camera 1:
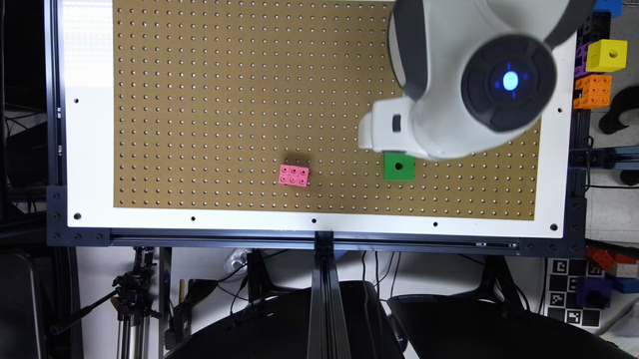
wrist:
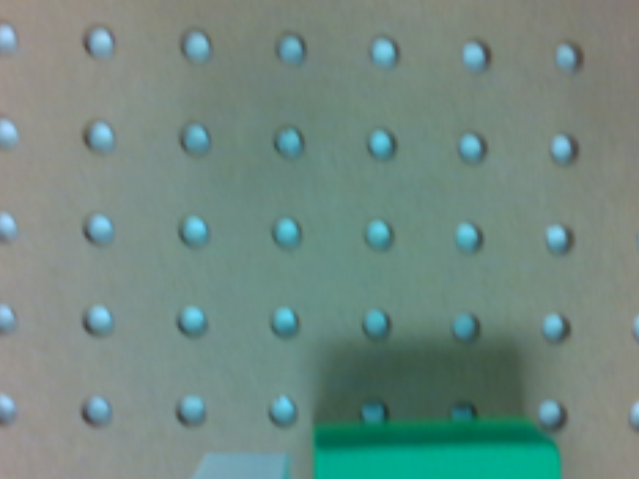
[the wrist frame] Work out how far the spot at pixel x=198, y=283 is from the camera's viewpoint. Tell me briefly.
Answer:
Looks like 0.228 m.
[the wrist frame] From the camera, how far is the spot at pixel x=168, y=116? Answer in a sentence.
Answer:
That's 0.227 m.
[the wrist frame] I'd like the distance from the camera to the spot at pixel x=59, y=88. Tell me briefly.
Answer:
Around 0.226 m.
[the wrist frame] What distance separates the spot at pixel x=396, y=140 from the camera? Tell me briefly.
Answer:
0.229 m or so.
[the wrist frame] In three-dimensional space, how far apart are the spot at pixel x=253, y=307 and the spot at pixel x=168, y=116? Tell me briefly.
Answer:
Roughly 0.056 m.
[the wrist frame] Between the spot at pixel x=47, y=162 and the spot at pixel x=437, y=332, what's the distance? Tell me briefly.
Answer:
roughly 0.114 m
